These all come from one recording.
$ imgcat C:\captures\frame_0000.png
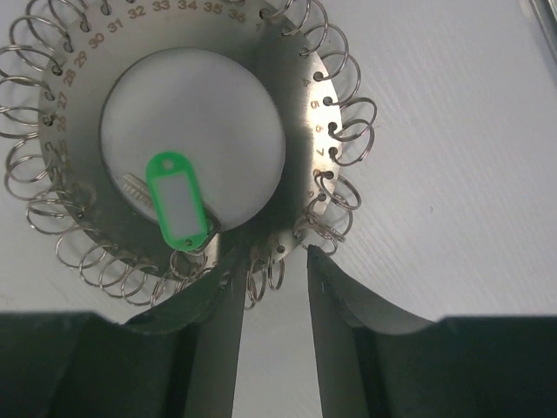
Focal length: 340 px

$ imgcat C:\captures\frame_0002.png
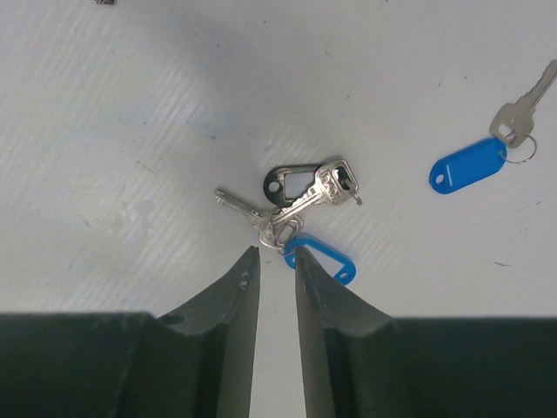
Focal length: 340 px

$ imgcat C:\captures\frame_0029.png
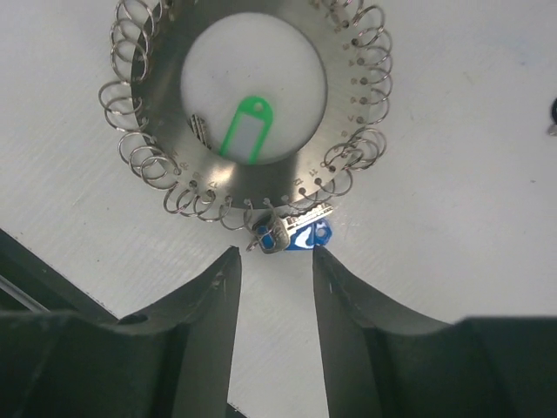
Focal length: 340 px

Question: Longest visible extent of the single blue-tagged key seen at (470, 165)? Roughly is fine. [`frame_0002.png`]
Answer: It measures roughly 2 inches.

